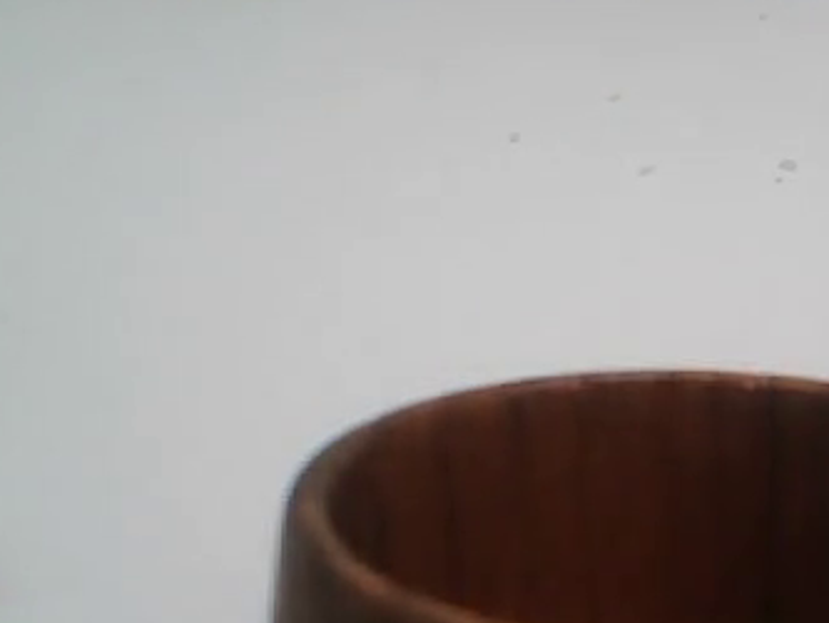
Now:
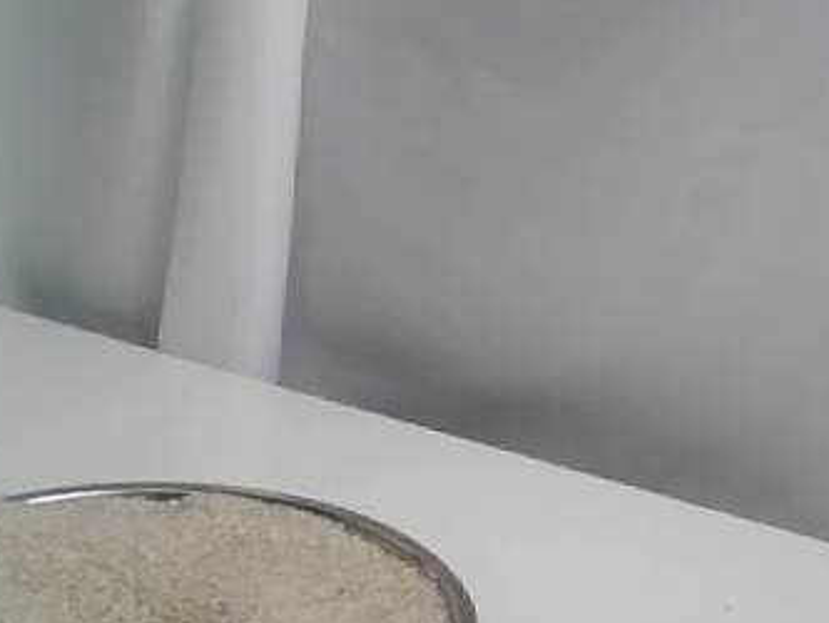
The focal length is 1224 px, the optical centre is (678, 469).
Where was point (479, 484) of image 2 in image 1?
[29, 29]
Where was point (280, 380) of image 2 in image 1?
out of view
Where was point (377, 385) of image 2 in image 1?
out of view
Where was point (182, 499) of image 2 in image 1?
out of view
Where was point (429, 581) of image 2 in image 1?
out of view
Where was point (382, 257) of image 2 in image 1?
out of view
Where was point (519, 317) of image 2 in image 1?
out of view
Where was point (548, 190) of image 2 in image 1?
out of view
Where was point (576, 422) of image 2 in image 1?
out of view
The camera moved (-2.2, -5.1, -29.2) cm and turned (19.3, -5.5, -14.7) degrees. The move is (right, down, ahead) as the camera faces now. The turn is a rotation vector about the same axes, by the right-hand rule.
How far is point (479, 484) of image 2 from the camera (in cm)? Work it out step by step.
In image 1: (29, 29)
Lens distortion: too large to triangulate
Depth ≈ 72.9 cm
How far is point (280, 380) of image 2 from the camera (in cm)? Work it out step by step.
In image 1: out of view, so can't triangulate
Depth ≈ 86.5 cm
